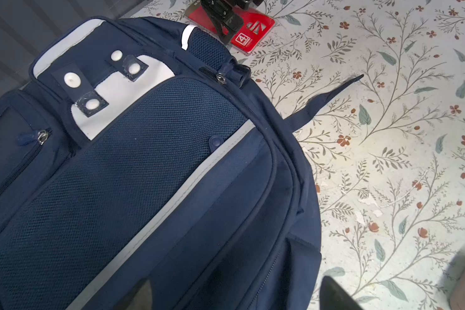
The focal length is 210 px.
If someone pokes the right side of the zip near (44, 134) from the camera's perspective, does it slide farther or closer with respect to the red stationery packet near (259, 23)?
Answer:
Farther.
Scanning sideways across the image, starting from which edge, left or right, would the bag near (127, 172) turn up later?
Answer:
Right.
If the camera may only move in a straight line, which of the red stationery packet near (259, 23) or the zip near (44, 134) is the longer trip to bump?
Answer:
The red stationery packet.
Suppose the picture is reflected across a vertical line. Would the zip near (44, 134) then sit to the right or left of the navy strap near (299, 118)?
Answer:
Right.
